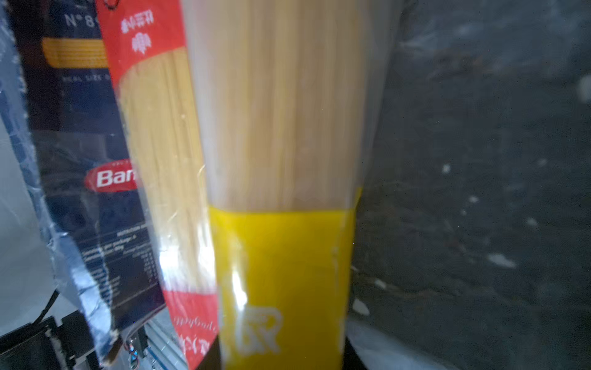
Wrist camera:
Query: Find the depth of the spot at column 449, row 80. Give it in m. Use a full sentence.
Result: The spot at column 449, row 80 is at a depth of 0.063 m.
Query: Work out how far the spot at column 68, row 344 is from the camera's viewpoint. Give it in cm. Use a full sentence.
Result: Measured from the camera, the spot at column 68, row 344 is 30.1 cm away.
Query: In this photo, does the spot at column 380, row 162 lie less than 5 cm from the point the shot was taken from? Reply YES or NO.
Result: NO
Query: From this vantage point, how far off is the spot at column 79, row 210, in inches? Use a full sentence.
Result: The spot at column 79, row 210 appears at a camera distance of 4.1 in.
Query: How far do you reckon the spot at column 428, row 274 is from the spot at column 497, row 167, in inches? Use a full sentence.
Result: The distance from the spot at column 428, row 274 to the spot at column 497, row 167 is 1.6 in.
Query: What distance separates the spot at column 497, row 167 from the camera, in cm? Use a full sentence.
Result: The spot at column 497, row 167 is at a depth of 6.2 cm.
